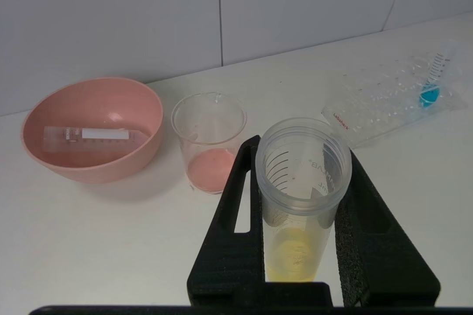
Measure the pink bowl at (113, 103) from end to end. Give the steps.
Real size ≈ 15.1 cm
Opposite edges: (21, 130), (162, 130)
Size in pixels = 162 - 21 = 141 px
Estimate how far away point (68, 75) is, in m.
0.406
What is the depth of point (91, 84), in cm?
36.3
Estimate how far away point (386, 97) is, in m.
0.500
